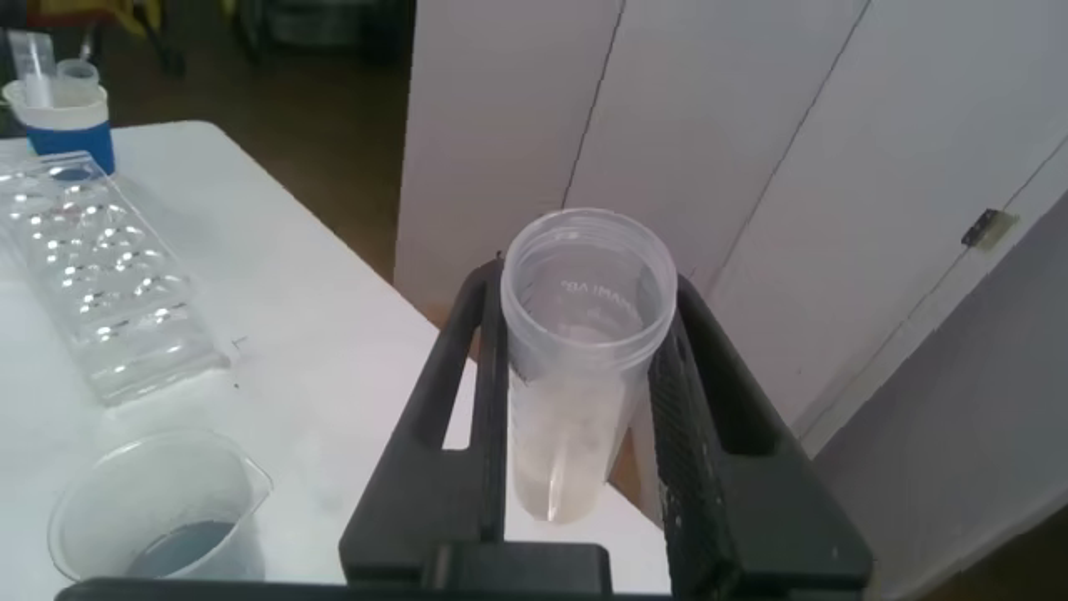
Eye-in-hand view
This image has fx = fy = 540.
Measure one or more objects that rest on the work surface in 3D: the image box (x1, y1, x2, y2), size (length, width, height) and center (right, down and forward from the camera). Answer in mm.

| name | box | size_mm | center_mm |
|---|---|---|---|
| clear plastic beaker | [48, 431, 272, 581] | [80, 70, 103] | [-180, 127, 281] |

